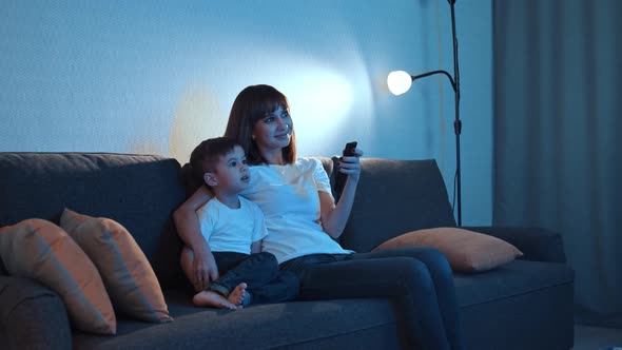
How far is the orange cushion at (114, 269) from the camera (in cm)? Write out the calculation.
Endpoints: (80, 213), (155, 322)
Physical size ~ 30.5 cm
Apparent size = sqrt((155 - 80)**2 + (322 - 213)**2) = 132 px
Focal length ~ 680 px
Depth = focal length * physical size / apparent size = 680 * 30.5 / 132 = 157.1 cm
